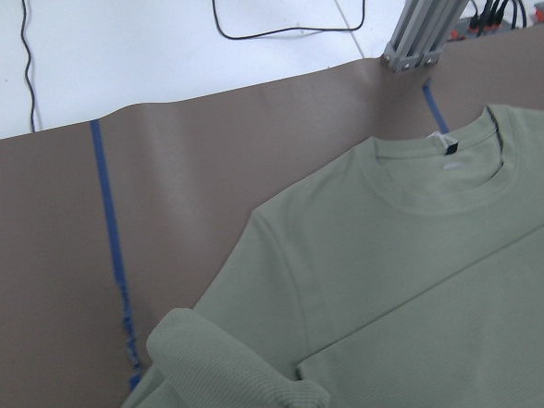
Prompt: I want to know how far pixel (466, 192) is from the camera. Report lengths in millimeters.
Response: It's 489mm away.

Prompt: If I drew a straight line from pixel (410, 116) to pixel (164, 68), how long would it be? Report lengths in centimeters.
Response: That's roughly 37.8cm.

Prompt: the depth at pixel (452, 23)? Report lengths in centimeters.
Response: 50.5cm or so.

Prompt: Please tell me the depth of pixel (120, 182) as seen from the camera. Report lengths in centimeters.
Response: About 46.9cm from the camera.

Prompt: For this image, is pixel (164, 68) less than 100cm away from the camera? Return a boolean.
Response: True

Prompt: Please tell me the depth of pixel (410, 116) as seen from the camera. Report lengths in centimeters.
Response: It's about 53.0cm away.

